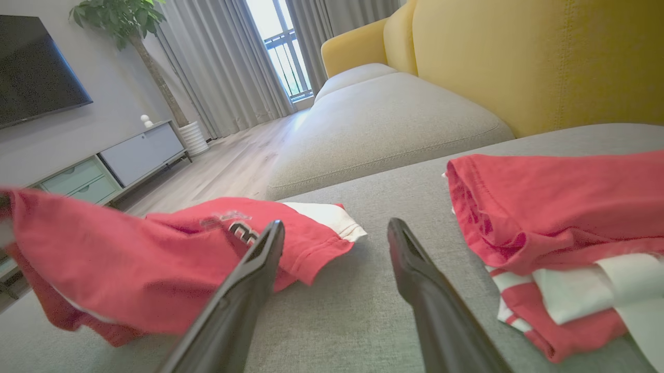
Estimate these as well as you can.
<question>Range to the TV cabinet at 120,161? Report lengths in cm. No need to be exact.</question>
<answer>208</answer>
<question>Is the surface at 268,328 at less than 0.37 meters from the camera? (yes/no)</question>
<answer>Yes.</answer>
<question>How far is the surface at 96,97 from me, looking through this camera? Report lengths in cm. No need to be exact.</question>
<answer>235</answer>
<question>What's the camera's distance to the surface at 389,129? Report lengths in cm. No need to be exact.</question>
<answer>57</answer>
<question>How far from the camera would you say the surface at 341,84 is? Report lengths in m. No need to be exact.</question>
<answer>1.65</answer>
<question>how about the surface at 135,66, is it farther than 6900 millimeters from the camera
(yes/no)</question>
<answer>No.</answer>
